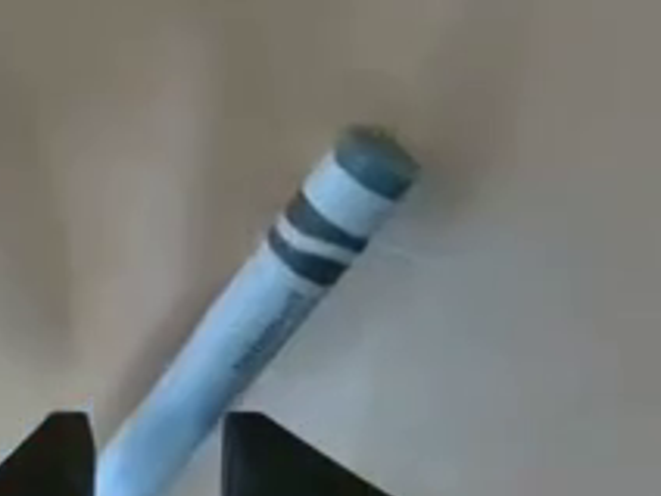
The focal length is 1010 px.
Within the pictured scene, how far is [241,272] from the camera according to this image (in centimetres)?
10.9

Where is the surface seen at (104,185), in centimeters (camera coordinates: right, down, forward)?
(-2.3, -0.6, 10.2)

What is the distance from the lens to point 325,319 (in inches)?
4.53

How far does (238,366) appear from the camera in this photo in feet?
0.37

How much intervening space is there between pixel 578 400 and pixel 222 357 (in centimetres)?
4.2

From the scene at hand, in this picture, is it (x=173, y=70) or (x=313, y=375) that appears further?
(x=313, y=375)

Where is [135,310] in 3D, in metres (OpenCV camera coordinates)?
(-0.022, 0.007, 0.110)

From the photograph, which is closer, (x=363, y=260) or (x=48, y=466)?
(x=48, y=466)

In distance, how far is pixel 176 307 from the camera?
11.1 centimetres

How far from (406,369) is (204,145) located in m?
0.04

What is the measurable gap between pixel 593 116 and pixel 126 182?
0.05m

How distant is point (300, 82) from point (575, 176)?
3.0 cm

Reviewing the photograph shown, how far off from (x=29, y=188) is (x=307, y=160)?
0.093 ft

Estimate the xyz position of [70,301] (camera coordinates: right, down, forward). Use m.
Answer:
(-0.029, 0.006, 0.109)

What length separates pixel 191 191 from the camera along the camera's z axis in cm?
10.4

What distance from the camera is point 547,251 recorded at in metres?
0.11

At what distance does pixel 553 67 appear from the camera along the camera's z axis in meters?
0.10

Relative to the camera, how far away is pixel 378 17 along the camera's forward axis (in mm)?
98

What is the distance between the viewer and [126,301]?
11.0 cm
